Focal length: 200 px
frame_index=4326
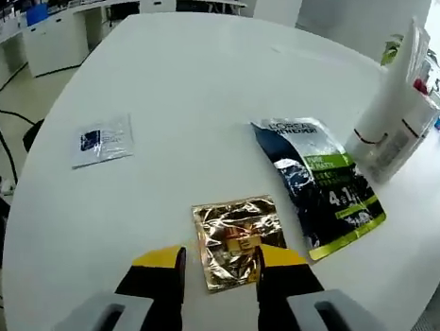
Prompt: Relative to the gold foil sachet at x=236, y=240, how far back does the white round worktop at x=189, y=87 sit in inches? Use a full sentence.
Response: Depth-wise, the white round worktop at x=189, y=87 exceeds the gold foil sachet at x=236, y=240 by 4.7 in.

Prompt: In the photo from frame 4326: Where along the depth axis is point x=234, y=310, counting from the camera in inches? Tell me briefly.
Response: The z-distance from the camera to point x=234, y=310 is 4.1 in.

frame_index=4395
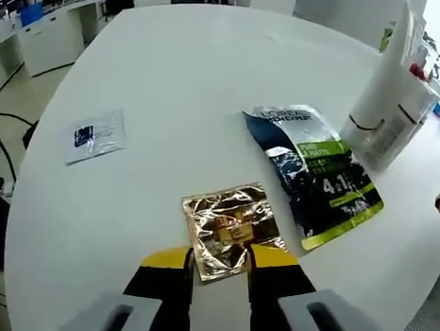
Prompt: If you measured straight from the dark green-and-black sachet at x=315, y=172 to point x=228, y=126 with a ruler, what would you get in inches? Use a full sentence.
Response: A string stretched from the dark green-and-black sachet at x=315, y=172 to point x=228, y=126 would measure 3.8 in.

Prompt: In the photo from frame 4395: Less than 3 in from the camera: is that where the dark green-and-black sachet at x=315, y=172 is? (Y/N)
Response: N

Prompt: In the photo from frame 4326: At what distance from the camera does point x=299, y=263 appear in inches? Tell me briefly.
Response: The depth of point x=299, y=263 is 3.3 in.

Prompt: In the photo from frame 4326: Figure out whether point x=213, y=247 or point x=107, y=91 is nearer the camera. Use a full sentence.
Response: Between point x=213, y=247 and point x=107, y=91, the nearer to the camera turns out to be point x=213, y=247.

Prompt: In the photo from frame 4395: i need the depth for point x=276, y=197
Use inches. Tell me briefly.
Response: The distance from the camera to point x=276, y=197 is 6.1 in.

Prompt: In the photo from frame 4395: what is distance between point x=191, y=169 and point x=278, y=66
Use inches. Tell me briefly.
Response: The distance separating point x=191, y=169 and point x=278, y=66 is roughly 10.3 in.

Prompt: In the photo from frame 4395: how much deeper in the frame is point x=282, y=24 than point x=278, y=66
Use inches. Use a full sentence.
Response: Along the depth axis, point x=282, y=24 lies beyond point x=278, y=66 by 11.5 in.

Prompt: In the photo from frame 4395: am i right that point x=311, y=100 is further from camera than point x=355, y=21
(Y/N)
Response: N

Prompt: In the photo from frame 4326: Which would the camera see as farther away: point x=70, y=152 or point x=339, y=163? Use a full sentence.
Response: Of the two, point x=70, y=152 and point x=339, y=163, the farther is point x=339, y=163.

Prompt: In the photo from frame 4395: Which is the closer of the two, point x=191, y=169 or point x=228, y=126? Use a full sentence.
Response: Of point x=191, y=169 and point x=228, y=126, the shallower in depth is point x=191, y=169.

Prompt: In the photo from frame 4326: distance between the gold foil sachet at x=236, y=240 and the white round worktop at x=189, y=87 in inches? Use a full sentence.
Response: The gold foil sachet at x=236, y=240 and the white round worktop at x=189, y=87 sit about 8.0 in from each other.

